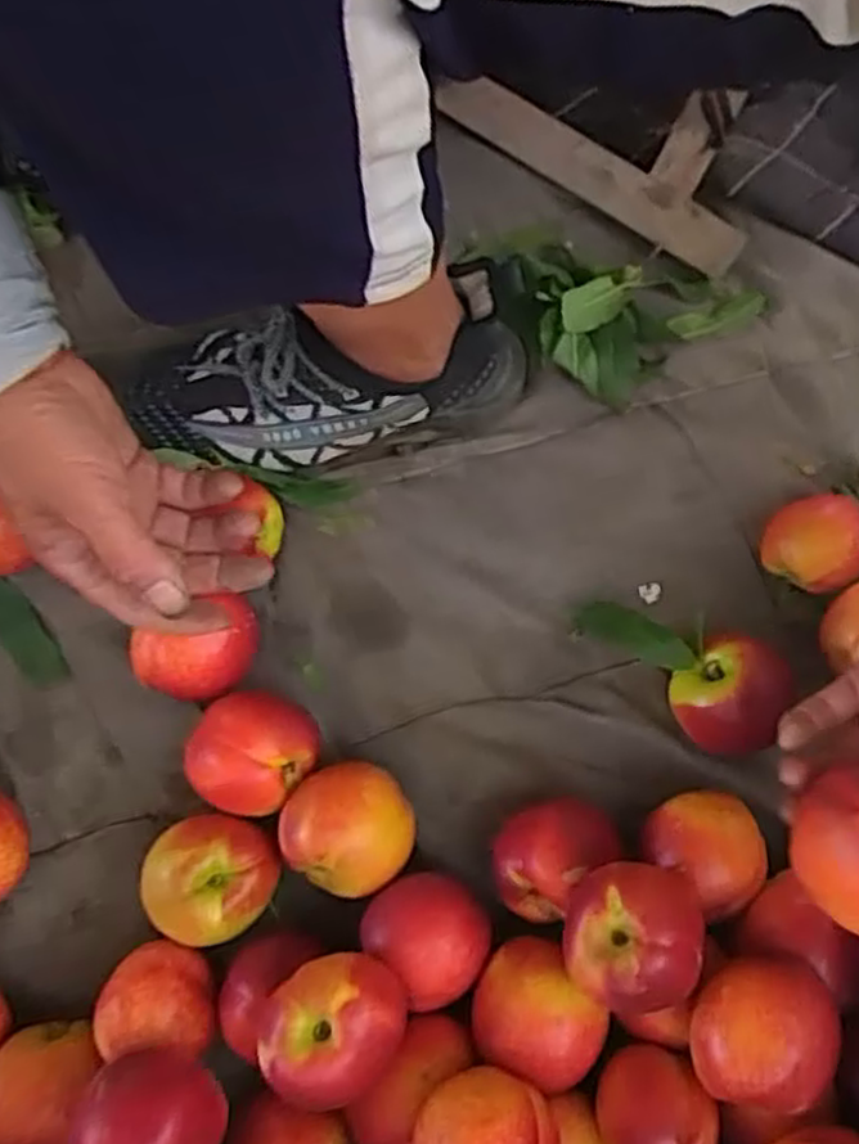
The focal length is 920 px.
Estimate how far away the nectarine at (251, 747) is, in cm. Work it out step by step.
Edges: (183, 754), (320, 754)
Real size ≈ 7.2 cm
Apparent size = 320 - 183 = 137 px
Distance = focal length * real size / apparent size = 920 * 7.2 / 137 = 48.4 cm
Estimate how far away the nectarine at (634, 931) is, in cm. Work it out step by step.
Edges: (632, 861), (632, 1020)
Real size ≈ 7.2 cm
Apparent size = 1020 - 861 = 159 px
Distance = focal length * real size / apparent size = 920 * 7.2 / 159 = 41.7 cm
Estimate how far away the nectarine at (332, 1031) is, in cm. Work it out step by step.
Edges: (333, 952), (332, 1110)
Real size ≈ 7.0 cm
Apparent size = sqrt((333 - 332)^2 + (1110 - 952)^2) = 158 px
Distance = focal length * real size / apparent size = 920 * 7.0 / 158 = 40.8 cm
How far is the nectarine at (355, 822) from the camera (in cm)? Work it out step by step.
Edges: (276, 830), (417, 830)
Real size ≈ 7.2 cm
Apparent size = 417 - 276 = 141 px
Distance = focal length * real size / apparent size = 920 * 7.2 / 141 = 47.0 cm
